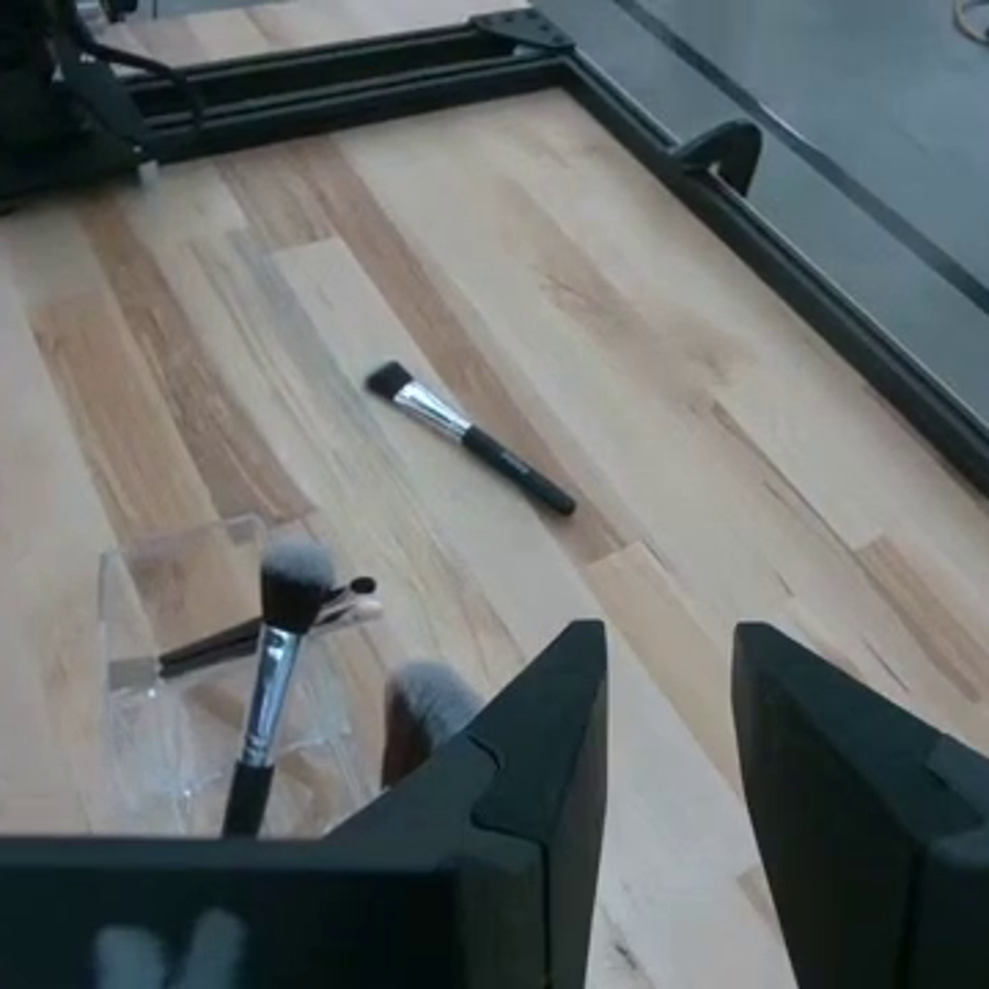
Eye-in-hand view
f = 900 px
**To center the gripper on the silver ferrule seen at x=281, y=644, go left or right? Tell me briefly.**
Hmm, left.

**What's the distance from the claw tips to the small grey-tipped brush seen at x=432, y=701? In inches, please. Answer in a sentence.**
The small grey-tipped brush seen at x=432, y=701 is 5.2in away.

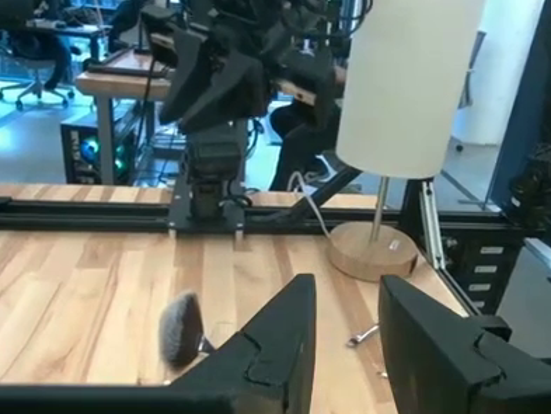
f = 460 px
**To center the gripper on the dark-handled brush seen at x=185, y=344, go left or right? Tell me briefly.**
Hmm, left.

